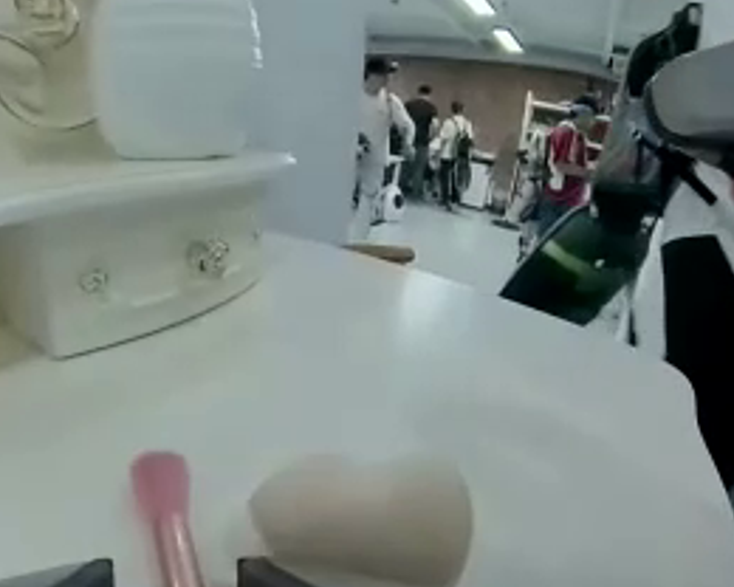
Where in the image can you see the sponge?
[365, 526]

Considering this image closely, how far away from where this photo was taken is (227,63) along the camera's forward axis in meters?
0.215

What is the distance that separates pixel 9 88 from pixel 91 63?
0.212 feet

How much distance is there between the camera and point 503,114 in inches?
198.02

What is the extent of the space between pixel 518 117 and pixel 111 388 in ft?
18.187

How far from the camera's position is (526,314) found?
0.349m

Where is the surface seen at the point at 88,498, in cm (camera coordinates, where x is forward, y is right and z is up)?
(10.5, -8.4, -6.6)

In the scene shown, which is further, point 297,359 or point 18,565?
point 297,359

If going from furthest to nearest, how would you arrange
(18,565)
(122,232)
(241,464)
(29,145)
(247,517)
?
(29,145)
(122,232)
(241,464)
(247,517)
(18,565)

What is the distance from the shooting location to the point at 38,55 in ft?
0.626

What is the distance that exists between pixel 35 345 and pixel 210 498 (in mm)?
137

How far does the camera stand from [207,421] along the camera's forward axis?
15.6 cm

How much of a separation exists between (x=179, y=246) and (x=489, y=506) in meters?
0.182

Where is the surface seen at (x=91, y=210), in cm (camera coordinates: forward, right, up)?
(15.8, -11.4, 4.1)

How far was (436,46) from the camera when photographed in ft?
16.239

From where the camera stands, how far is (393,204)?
15.540 feet

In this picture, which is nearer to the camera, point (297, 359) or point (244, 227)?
point (297, 359)

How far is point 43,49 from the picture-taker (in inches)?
7.57
